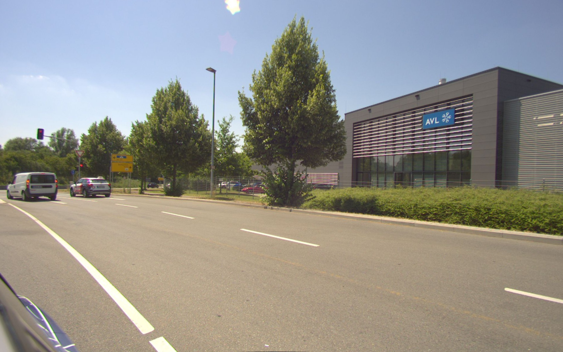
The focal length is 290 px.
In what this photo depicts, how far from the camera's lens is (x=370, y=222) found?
28.4 feet

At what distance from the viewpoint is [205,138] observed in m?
26.1

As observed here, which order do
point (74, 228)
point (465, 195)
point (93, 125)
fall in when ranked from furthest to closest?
point (93, 125)
point (465, 195)
point (74, 228)

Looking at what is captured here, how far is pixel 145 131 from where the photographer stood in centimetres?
2455

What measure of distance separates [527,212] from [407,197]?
14.3ft

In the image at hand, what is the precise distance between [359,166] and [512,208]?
3200 centimetres

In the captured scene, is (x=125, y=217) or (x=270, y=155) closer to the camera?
(x=125, y=217)

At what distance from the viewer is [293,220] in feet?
30.8

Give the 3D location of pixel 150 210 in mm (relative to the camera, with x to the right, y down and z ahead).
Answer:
(-5635, 1549, 13021)

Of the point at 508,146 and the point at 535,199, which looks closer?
the point at 535,199

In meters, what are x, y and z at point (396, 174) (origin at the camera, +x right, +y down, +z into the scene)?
(13.81, -0.04, 33.97)

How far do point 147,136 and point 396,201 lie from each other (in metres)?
19.9

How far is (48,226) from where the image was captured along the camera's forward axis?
9278 millimetres

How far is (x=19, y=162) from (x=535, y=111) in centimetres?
8165

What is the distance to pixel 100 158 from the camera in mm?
44847

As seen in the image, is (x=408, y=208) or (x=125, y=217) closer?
(x=125, y=217)

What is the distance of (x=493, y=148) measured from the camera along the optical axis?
23.8 metres

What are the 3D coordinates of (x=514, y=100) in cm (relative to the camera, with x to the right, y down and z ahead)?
(1891, -581, 2335)

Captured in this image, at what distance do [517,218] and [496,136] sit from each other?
1751 cm

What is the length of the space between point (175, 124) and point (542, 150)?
27998 millimetres

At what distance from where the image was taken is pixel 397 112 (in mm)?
34081

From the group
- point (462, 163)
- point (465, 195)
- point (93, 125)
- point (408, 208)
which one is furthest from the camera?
point (93, 125)

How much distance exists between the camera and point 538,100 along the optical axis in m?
21.9
